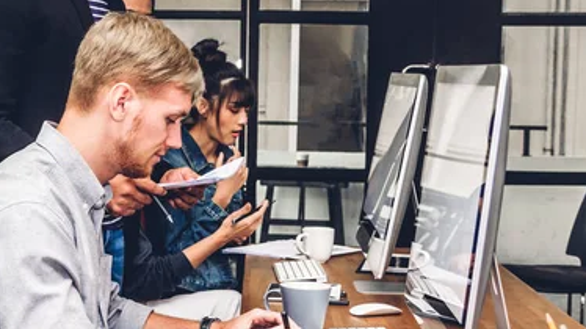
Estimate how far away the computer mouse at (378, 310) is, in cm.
255.9
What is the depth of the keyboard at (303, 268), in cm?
310.4
